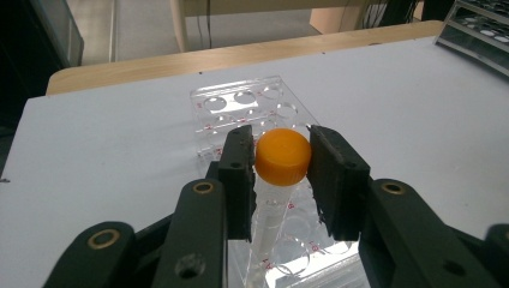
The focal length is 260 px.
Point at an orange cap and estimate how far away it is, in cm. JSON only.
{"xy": [283, 148], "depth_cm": 8.7}
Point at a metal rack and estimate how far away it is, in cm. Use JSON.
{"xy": [474, 34], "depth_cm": 40.3}
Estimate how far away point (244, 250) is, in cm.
19.0
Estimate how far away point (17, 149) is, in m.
0.245
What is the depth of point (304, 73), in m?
0.367
